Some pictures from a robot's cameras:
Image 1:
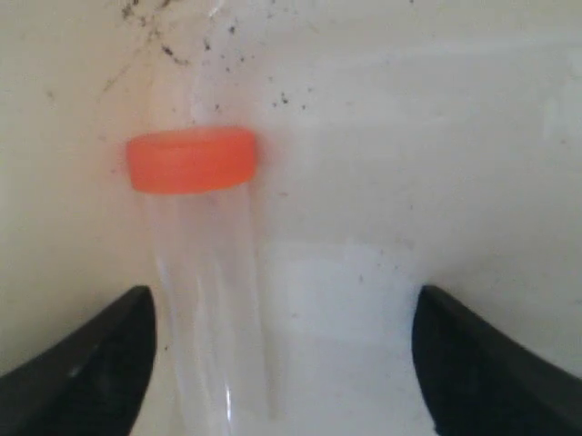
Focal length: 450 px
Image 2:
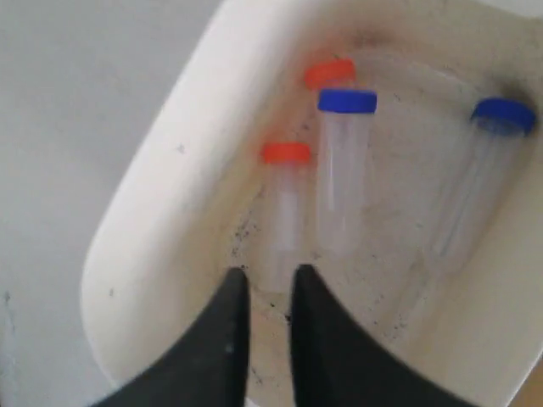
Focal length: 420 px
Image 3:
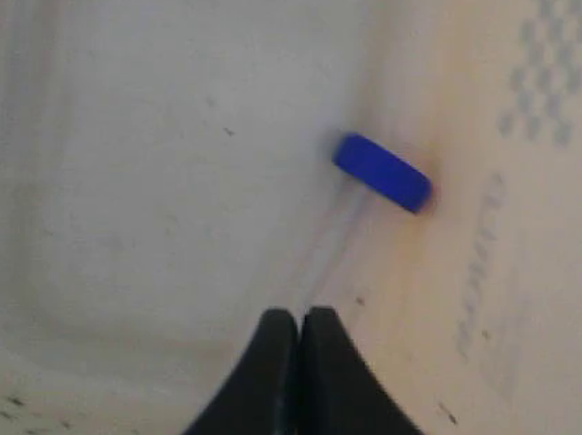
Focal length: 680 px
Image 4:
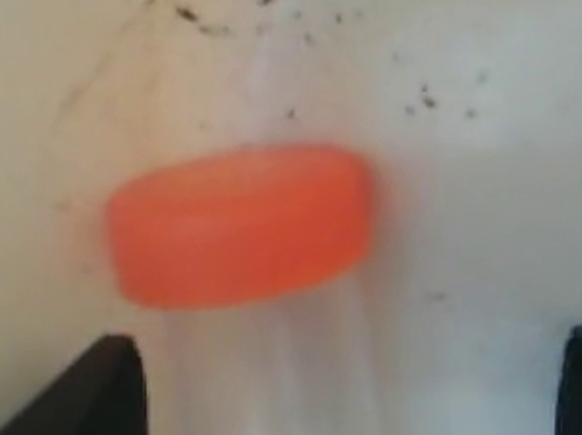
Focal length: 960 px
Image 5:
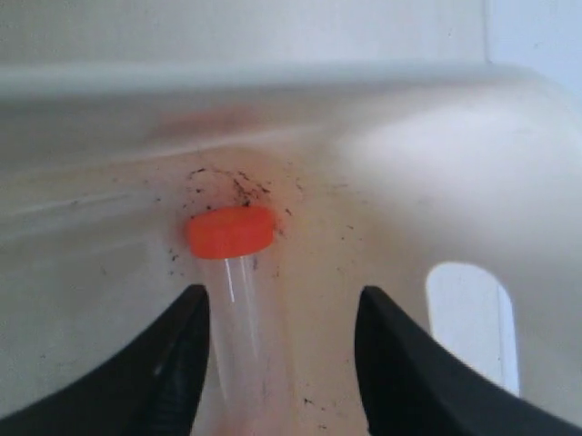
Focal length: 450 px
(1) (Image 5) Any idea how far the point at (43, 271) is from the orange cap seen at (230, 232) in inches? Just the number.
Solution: 2.5
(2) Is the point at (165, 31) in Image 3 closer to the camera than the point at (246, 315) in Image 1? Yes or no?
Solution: no
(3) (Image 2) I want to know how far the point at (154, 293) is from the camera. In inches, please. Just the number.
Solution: 9.8
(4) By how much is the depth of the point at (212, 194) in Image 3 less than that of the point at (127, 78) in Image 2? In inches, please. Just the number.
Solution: 5.5
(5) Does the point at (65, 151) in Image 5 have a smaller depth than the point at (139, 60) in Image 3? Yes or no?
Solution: yes
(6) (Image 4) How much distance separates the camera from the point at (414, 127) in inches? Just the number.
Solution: 4.6
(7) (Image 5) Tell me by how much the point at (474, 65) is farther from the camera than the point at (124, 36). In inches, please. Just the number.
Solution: 5.5
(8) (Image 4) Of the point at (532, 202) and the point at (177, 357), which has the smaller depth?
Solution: point at (532, 202)
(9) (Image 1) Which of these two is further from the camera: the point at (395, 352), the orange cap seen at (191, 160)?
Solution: point at (395, 352)
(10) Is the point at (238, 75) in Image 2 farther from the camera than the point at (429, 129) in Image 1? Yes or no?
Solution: yes
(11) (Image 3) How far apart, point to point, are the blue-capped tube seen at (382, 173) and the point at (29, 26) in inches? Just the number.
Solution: 4.8
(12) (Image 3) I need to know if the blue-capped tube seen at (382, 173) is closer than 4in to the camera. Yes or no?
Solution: no
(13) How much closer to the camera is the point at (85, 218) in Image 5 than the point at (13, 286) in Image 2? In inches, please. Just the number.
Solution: 9.0
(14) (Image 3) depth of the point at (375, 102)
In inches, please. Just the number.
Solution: 9.6
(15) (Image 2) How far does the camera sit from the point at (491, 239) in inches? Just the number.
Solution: 10.7
